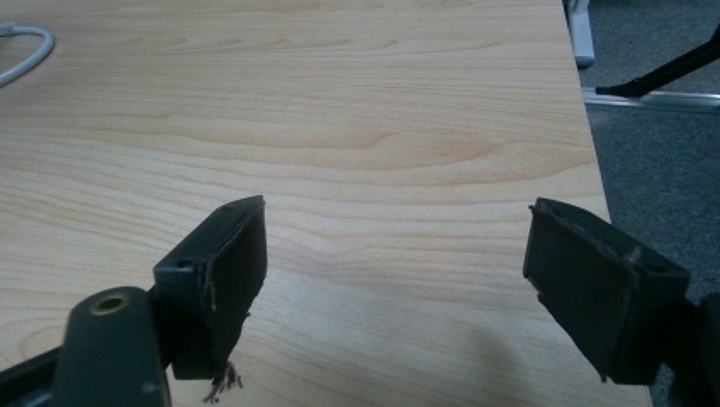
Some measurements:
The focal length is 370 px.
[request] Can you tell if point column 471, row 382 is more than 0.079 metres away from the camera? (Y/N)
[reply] Y.
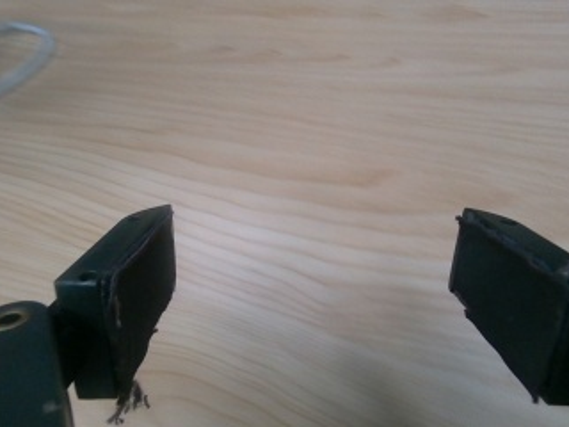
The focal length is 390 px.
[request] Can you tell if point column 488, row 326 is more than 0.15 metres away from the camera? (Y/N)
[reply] N.
